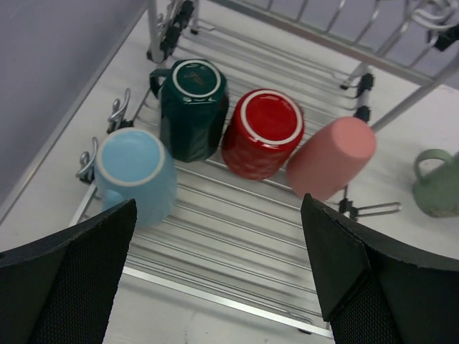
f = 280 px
**Question:** If this photo were printed on thin paper and viewed through the back against a light, would the pale green mug located at [435, 189] appear to the right or left of the red mug located at [265, 129]?
**Answer:** left

**Question:** To drag the pink cup away from the pale green mug located at [435, 189], should I pull it rightward in the picture?
**Answer:** no

**Question:** From which side should air be blown at the pink cup to move it toward the photo's middle, left or right?
**Answer:** right

